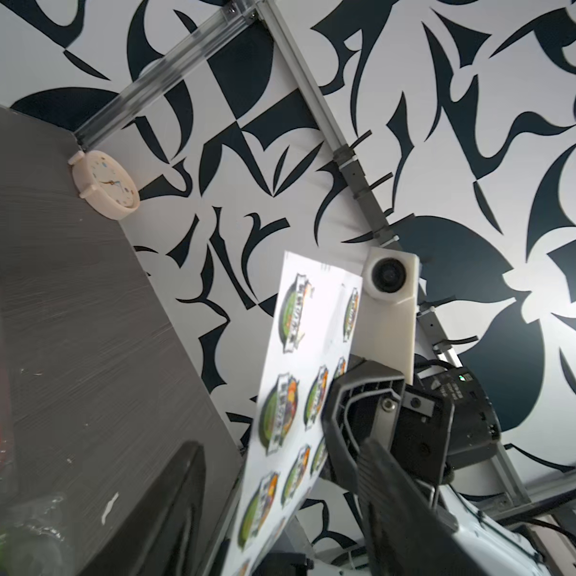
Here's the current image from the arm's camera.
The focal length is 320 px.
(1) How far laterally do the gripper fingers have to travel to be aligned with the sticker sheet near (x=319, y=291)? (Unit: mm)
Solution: 14 millimetres to the right.
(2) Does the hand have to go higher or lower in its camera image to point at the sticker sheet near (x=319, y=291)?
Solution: Up from the camera's view.
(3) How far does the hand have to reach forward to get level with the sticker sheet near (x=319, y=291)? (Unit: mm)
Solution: About 30 millimetres along the axis.
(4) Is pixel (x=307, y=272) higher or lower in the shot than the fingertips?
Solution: In the shot, pixel (x=307, y=272) appears higher than the fingertips.
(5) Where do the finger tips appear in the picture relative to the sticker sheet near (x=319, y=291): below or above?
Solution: In the picture, the finger tips are below the sticker sheet near (x=319, y=291).
